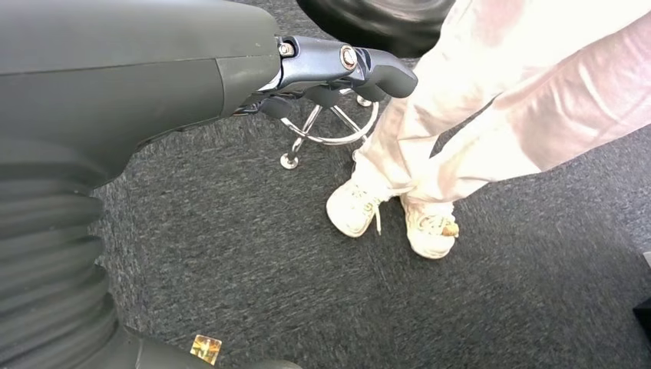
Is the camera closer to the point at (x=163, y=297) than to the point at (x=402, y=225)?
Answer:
yes
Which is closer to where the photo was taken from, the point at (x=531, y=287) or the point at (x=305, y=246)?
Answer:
the point at (x=305, y=246)
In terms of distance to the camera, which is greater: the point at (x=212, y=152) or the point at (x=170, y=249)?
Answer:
the point at (x=212, y=152)
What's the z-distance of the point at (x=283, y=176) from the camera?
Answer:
94.4 centimetres
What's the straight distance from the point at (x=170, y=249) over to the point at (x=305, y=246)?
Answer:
33.2 centimetres
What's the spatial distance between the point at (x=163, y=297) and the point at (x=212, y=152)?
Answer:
38.8 centimetres
